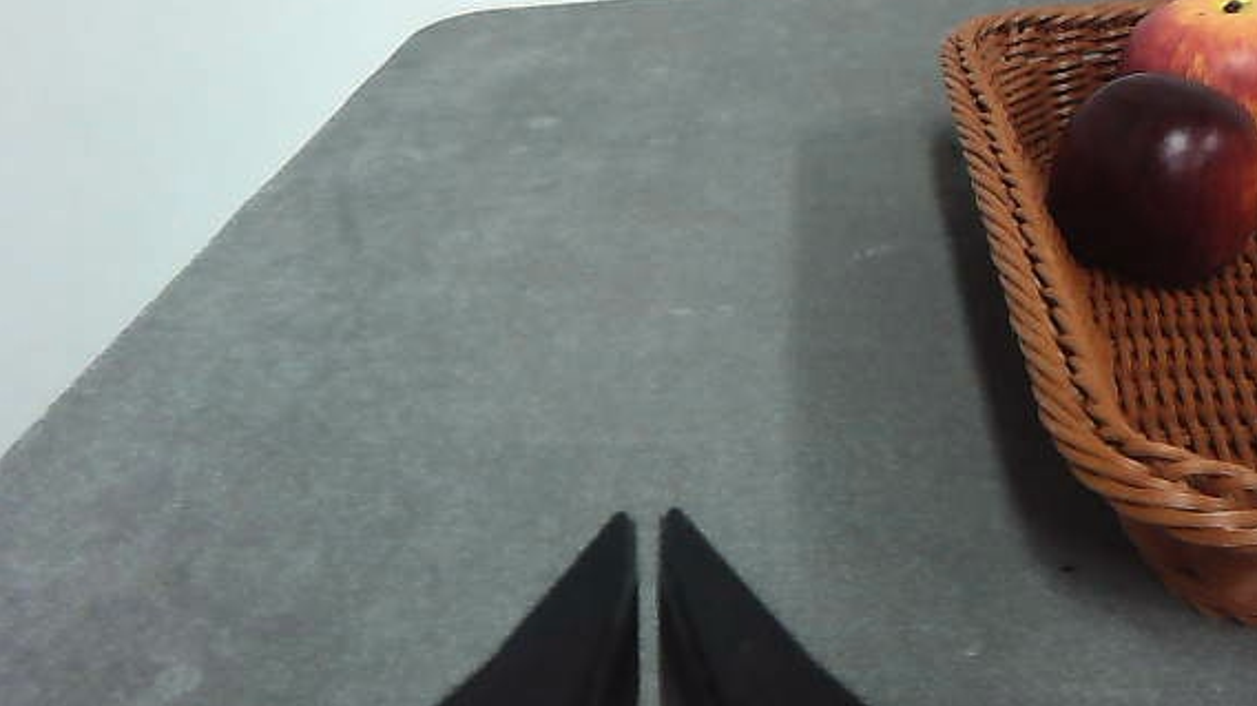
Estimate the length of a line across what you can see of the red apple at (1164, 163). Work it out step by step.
Real span: about 6.2 cm
Endpoints: (1128, 274), (1192, 83)
Span in the image = sqrt((1192 - 1128)^2 + (274 - 83)^2) = 201 px
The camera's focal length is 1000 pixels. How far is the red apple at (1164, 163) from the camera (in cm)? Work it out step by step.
Distance = focal length * real span / span in the image = 1000 * 6.2 / 201 = 30.8 cm
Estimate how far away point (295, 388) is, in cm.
36.0
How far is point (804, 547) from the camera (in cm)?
27.1
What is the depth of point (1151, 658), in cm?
23.3
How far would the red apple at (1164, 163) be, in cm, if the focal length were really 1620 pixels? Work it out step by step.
Distance = focal length * real span / span in the image = 1620 * 6.2 / 201 = 50.0 cm
